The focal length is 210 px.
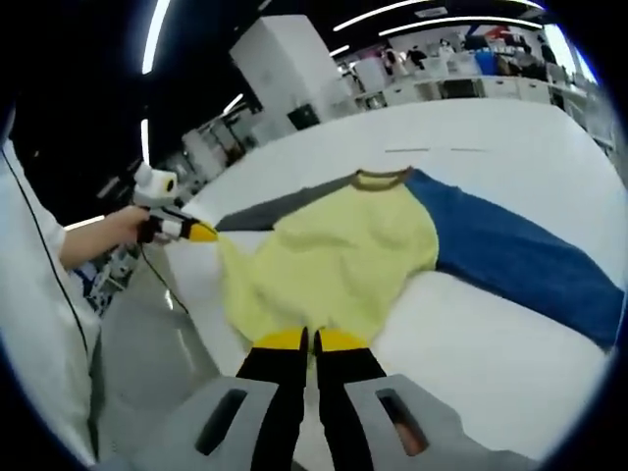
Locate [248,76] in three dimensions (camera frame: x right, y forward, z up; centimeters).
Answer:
(-103.7, 263.1, 270.7)

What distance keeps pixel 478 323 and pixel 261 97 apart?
12.428 ft

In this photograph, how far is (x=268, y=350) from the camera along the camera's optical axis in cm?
8.2

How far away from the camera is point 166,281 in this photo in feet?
1.79

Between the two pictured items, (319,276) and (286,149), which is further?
(286,149)

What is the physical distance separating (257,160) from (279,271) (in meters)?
1.14

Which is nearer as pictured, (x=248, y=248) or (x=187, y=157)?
(x=248, y=248)

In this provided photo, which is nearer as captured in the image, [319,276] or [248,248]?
[319,276]

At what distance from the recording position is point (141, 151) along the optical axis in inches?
147.78

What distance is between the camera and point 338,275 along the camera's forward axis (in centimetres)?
25.6

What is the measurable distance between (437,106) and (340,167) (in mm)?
573

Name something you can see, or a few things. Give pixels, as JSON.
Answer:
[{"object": "blue sleeve", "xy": [520, 260]}]

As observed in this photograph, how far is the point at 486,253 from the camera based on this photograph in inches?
6.65

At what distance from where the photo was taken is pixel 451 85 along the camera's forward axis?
1833 mm

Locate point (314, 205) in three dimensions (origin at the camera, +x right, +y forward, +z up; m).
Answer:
(0.008, 0.425, 0.064)

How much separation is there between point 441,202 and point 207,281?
469 mm

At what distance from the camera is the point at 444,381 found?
0.373 feet

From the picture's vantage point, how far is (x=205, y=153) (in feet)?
18.00
